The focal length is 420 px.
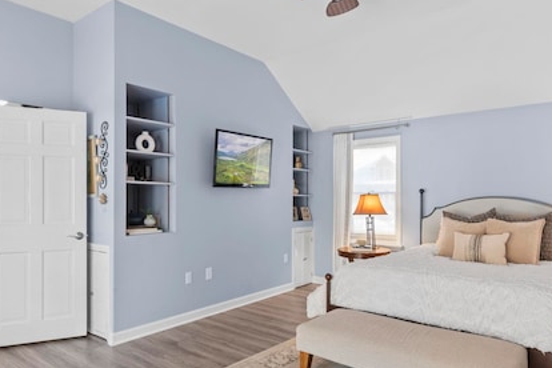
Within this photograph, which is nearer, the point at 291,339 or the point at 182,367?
the point at 182,367

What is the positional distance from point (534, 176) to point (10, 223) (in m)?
5.28

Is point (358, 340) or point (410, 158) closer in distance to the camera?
point (358, 340)

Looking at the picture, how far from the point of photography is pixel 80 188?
3865 mm

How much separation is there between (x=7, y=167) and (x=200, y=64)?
219cm

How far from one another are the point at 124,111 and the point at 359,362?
9.42ft

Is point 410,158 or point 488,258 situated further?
point 410,158

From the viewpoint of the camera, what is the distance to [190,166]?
443cm

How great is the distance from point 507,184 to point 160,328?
13.4 feet

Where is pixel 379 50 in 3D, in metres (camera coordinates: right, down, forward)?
(1.14, -1.50, 4.79)

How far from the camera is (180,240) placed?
4290 mm

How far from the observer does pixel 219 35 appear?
4.58m

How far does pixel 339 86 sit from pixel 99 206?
3.30 metres

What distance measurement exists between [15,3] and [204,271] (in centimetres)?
319

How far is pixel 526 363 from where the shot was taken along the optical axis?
8.13 ft

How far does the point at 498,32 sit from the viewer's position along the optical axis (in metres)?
4.18

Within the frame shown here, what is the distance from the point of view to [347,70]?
205 inches

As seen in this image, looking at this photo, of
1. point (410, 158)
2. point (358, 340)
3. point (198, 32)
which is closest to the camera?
point (358, 340)

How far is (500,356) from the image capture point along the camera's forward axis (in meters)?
2.38

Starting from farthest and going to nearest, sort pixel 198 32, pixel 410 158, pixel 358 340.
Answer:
pixel 410 158
pixel 198 32
pixel 358 340

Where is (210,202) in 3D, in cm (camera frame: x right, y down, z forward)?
(-75, 20, 464)

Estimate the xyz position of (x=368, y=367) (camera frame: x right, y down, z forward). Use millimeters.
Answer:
(567, 1137, 2624)

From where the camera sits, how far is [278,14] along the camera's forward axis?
161 inches
